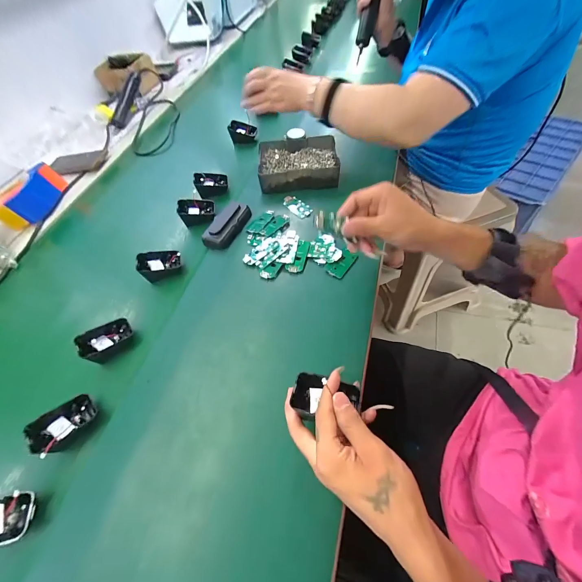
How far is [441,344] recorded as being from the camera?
1.090 m

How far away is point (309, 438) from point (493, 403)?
32.6 cm

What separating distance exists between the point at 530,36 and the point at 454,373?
21.76 inches

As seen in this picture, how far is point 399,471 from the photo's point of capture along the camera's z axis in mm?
224

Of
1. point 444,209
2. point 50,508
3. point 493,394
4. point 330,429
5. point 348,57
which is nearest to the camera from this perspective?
point 330,429

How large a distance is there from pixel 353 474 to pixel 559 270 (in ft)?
1.075

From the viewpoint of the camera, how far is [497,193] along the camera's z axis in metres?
1.048

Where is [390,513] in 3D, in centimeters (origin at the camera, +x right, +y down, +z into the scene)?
(7.4, 16.6, 20.5)

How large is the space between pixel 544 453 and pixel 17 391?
872mm

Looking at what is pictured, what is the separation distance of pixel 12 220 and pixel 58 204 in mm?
99

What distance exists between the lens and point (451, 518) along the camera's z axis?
0.369 metres

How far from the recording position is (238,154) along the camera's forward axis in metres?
0.726

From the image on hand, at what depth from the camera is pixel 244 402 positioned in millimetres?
350

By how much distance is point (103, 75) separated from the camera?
0.955 metres

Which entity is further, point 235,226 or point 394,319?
point 394,319

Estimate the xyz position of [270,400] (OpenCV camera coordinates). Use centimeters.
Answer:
(-2.6, 14.1, 35.4)

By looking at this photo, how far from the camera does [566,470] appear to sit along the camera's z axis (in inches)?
12.04

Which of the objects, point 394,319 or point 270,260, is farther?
point 394,319

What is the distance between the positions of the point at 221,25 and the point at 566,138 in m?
1.530

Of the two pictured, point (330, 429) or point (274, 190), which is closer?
point (330, 429)

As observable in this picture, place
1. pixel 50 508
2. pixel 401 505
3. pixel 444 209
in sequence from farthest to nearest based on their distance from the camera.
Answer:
pixel 444 209 > pixel 50 508 > pixel 401 505

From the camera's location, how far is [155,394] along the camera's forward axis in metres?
0.385

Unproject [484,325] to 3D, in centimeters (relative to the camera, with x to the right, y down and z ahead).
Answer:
(74.9, 13.5, 106.6)
